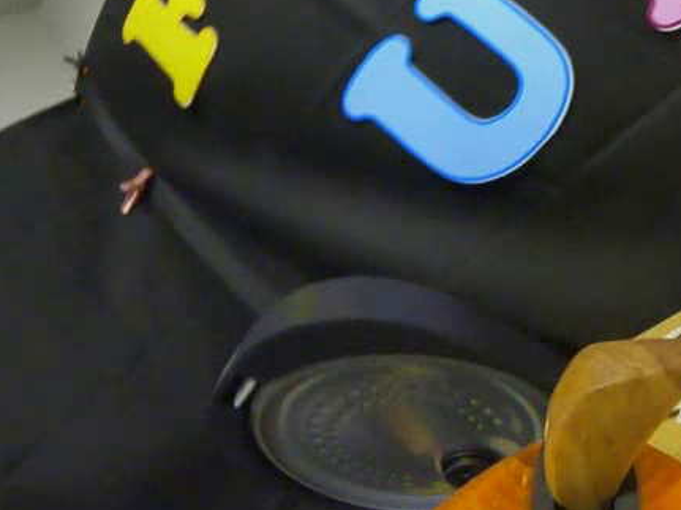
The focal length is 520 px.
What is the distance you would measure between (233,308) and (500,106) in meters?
0.699

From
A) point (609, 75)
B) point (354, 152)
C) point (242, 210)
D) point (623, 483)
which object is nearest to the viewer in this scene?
point (623, 483)

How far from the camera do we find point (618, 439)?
9.1 cm

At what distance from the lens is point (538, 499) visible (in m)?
0.097

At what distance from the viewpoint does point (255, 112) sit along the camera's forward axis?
899 millimetres

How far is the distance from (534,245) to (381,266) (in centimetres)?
27.2

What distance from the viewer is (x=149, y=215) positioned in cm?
107.5

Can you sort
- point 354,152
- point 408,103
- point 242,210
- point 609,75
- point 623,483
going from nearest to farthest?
point 623,483, point 609,75, point 408,103, point 354,152, point 242,210

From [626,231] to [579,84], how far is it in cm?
26.5

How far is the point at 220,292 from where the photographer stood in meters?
1.059

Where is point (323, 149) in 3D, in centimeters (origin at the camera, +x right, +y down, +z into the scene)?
(-3.7, -20.1, 87.1)

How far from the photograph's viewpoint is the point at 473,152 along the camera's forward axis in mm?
736

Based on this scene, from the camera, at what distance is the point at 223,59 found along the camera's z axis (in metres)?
0.890

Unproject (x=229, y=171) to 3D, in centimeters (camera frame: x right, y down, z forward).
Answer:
(-22.4, -16.9, 96.1)

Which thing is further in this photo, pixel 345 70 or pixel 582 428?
pixel 345 70

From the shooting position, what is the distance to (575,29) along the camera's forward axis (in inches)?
22.05

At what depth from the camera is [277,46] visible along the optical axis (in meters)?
0.831

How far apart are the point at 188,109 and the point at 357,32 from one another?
40.4 centimetres

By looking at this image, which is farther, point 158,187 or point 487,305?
point 158,187

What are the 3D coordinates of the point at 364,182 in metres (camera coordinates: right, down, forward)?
(0.038, -0.138, 0.863)

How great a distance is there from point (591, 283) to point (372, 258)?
380 mm

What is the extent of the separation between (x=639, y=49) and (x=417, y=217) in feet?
1.517

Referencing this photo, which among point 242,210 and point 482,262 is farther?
point 242,210
